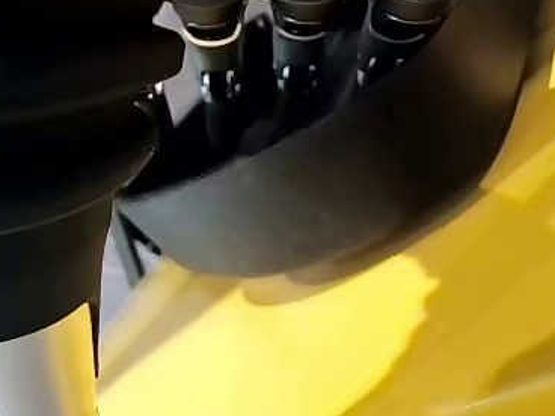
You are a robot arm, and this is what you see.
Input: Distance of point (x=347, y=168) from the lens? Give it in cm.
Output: 13 cm.
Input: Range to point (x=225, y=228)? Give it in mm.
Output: 149 mm.
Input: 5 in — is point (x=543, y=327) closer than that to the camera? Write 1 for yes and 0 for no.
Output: 1
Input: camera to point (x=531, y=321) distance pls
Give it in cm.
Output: 9 cm.
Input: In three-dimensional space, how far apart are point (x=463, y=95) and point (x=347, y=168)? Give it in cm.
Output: 4 cm.
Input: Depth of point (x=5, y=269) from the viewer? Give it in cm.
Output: 6 cm.
